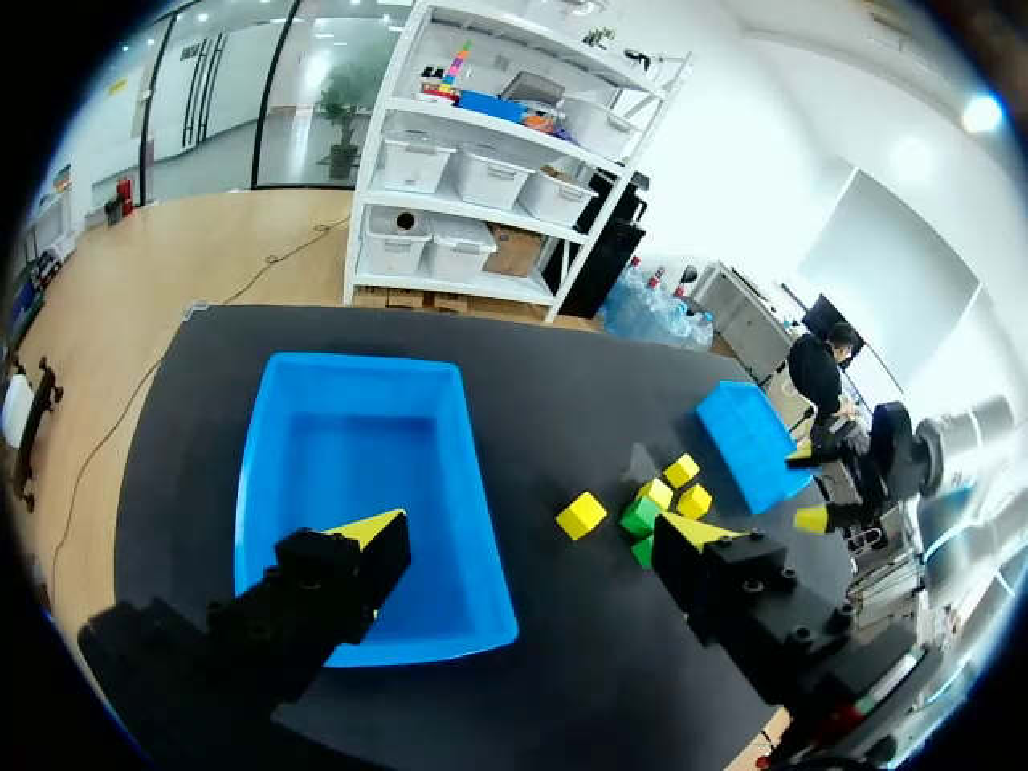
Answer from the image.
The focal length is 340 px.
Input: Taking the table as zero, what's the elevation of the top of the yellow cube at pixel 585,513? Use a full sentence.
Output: The top of the yellow cube at pixel 585,513 is 29 millimeters above the table.
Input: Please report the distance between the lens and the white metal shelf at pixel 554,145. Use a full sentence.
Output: In camera coordinates, the white metal shelf at pixel 554,145 has a depth of 1114 millimeters.
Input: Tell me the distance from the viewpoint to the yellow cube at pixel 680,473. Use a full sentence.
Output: The depth of the yellow cube at pixel 680,473 is 394 millimeters.
